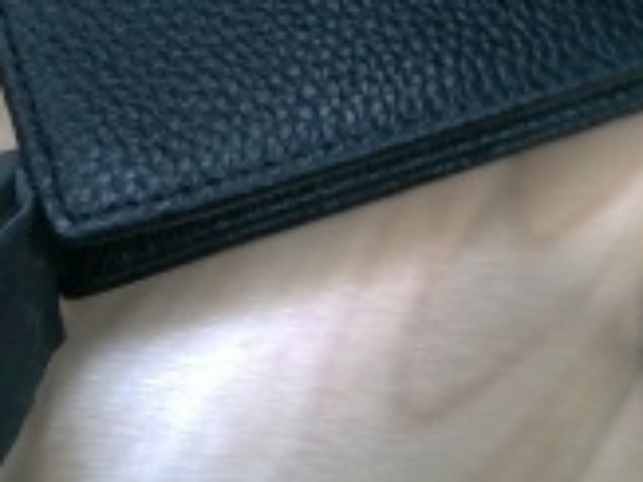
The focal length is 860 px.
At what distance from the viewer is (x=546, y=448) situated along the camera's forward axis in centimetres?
10.6

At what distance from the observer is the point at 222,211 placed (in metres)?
0.104

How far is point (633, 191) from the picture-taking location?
12.0 cm

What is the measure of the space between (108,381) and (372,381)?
0.104 feet

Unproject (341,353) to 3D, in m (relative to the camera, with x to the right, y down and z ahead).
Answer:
(0.002, 0.013, 0.107)

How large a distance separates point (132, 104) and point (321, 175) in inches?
0.94

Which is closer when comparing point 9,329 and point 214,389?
point 9,329

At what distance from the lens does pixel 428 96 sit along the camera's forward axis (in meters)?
0.104

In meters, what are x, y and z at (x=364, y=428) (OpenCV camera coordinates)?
(0.005, 0.022, 0.104)

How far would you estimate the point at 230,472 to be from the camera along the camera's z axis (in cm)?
10.0

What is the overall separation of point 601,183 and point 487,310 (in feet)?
0.084

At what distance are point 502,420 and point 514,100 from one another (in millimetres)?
39

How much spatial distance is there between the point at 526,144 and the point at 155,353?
0.182 ft

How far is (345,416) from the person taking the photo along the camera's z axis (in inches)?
4.11

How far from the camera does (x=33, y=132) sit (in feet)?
0.288

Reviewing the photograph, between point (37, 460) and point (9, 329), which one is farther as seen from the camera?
point (37, 460)

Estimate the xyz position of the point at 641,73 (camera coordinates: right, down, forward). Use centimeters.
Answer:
(4.2, -2.2, 11.4)

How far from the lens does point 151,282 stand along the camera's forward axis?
0.108 meters

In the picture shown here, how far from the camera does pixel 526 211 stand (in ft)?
0.384

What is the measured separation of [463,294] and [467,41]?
3.2cm
